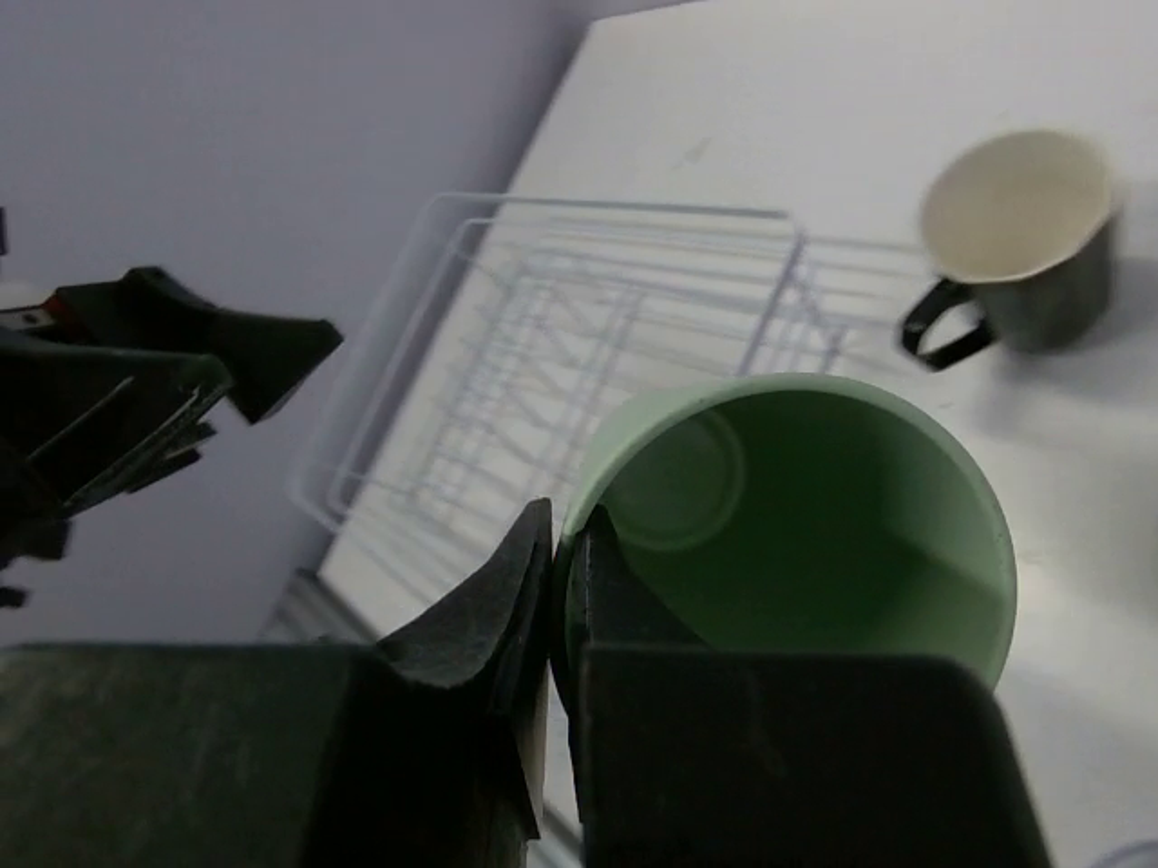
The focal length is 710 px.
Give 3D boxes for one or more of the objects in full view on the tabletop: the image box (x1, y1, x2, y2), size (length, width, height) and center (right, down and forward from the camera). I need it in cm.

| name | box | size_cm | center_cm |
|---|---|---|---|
| black and white mug | [899, 130, 1118, 371] | [10.9, 7.9, 10.9] | [22.3, -8.1, 37.1] |

